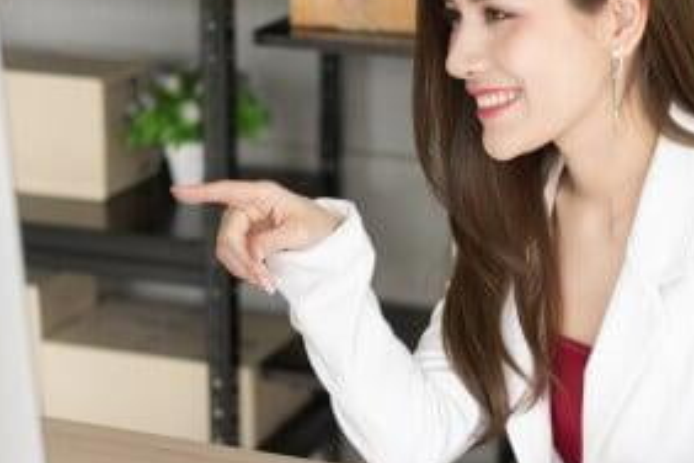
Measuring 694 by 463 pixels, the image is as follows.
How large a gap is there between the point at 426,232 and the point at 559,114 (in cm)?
126

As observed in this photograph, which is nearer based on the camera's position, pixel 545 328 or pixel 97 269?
pixel 545 328

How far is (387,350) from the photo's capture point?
1835mm

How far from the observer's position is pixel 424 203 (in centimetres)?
309

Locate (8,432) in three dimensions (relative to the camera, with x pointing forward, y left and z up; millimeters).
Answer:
(1153, 190, -113)

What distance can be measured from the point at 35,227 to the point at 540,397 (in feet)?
3.94

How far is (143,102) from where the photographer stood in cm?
299

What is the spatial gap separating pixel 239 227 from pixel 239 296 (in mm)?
1370

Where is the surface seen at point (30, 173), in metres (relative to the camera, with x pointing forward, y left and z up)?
(3.02, 0.47, 0.08)

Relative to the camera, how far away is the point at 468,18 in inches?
73.0

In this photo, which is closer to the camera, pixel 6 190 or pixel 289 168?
pixel 6 190

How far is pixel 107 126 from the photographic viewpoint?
2.96m

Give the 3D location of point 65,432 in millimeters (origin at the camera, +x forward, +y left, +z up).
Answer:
(1887, 260, -185)

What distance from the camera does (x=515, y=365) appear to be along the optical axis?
192 centimetres

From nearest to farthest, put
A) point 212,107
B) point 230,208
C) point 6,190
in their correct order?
point 6,190 < point 230,208 < point 212,107

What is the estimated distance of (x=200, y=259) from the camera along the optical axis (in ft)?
9.39

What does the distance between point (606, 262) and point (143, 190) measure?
127 centimetres

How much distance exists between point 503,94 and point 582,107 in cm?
7

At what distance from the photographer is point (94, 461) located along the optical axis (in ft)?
5.94

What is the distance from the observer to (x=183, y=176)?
302cm

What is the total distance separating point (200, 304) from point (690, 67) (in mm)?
1530

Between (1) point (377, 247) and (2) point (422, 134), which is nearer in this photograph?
(2) point (422, 134)

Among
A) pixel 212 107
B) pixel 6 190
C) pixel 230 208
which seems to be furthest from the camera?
pixel 212 107
